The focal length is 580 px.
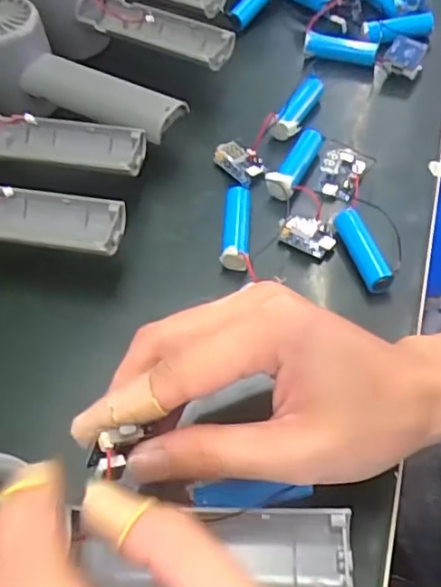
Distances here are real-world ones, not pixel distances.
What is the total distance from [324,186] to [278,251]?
0.050 m

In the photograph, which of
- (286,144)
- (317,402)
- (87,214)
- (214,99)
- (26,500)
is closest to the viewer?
(26,500)

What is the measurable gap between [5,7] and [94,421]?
0.305m

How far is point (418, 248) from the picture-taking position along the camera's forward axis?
323mm

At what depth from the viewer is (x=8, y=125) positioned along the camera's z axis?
36.1 centimetres

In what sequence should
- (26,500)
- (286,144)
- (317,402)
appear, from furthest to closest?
(286,144)
(317,402)
(26,500)

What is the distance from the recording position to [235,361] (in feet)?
0.638

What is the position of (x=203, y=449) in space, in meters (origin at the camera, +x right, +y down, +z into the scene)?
(-0.006, 0.055, 0.200)

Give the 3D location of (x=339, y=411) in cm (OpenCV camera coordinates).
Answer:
(4.1, 4.2, 19.7)

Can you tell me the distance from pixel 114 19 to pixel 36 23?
2.32 inches

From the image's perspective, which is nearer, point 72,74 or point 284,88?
point 72,74

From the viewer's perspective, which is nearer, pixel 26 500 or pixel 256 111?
pixel 26 500

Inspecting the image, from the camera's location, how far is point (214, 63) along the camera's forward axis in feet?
1.288

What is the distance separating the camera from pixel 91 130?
358 millimetres

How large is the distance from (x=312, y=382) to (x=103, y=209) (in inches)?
6.70

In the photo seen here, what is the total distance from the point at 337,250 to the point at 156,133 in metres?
0.128

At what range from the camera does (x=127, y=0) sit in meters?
0.436

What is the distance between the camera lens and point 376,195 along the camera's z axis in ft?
1.151

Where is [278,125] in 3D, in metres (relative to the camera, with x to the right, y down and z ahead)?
(0.036, -0.102, 0.371)

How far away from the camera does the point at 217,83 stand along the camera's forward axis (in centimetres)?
43.1

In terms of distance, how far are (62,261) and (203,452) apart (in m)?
0.162

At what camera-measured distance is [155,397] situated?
0.648 feet

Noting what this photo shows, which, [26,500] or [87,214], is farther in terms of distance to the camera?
[87,214]
